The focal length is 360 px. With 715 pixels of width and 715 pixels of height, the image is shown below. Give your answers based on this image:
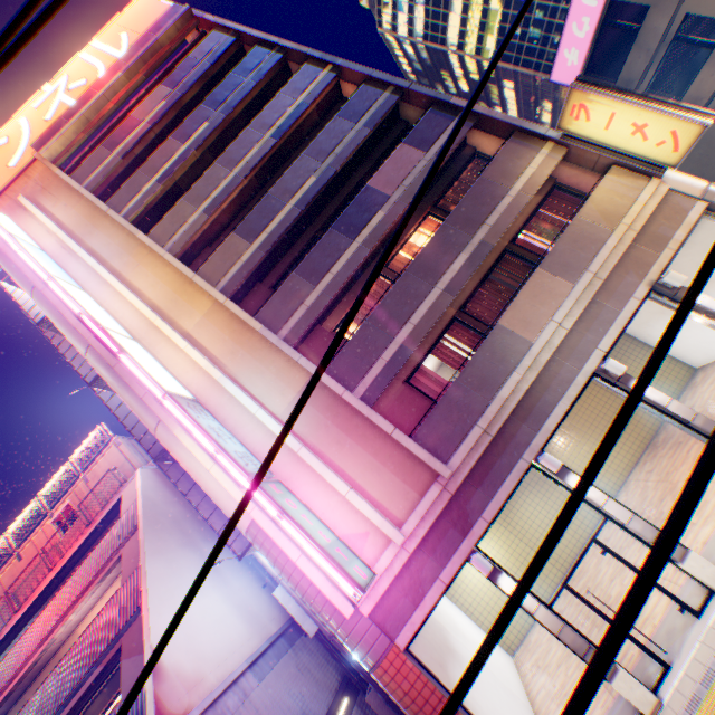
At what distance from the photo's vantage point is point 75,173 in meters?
16.1

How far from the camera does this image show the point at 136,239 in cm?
1417

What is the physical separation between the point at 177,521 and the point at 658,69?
30.1 metres

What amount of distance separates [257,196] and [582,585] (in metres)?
19.1

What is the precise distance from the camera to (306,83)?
1459 cm

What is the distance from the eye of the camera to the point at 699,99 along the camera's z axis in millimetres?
16203

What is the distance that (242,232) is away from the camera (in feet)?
42.2

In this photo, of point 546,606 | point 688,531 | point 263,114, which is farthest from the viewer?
point 263,114

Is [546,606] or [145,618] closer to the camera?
[546,606]

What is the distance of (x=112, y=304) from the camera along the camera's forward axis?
13.4 metres

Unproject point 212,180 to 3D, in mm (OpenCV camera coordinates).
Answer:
(-5675, -6946, 14023)

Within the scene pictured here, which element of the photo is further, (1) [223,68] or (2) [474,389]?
(1) [223,68]

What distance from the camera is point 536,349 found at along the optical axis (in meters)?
9.43

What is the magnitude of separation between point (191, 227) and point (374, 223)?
7067 mm

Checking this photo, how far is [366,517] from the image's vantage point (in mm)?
9219

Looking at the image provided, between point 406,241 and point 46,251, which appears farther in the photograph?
point 46,251

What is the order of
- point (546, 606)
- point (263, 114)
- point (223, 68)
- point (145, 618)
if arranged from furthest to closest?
point (223, 68)
point (263, 114)
point (145, 618)
point (546, 606)

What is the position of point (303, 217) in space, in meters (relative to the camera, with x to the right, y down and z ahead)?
(-2.06, -5.32, 13.57)

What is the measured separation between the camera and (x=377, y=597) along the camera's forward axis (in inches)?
336

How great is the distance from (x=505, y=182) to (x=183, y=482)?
14621mm

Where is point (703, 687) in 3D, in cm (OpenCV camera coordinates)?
(632, 604, 654)

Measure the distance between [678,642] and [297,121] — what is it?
62.6ft

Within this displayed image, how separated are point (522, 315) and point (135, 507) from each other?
16.6 m
